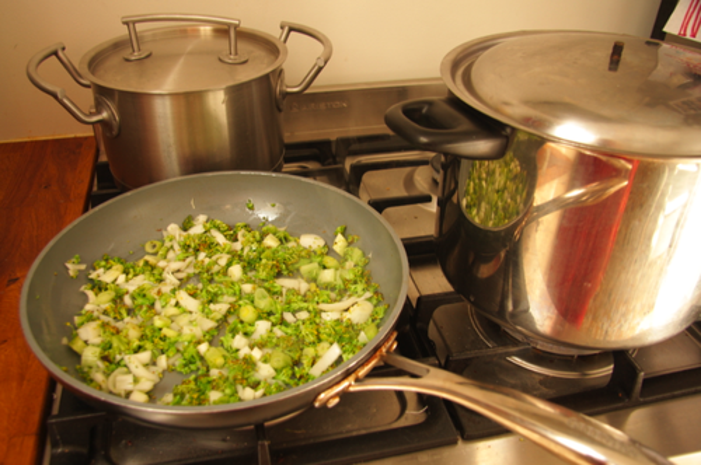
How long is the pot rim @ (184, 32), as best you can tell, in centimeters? 19 cm
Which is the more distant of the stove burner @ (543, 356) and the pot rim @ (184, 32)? the pot rim
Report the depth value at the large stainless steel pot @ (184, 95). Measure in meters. 0.52 m
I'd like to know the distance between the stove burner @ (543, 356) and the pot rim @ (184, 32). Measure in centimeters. 44 cm
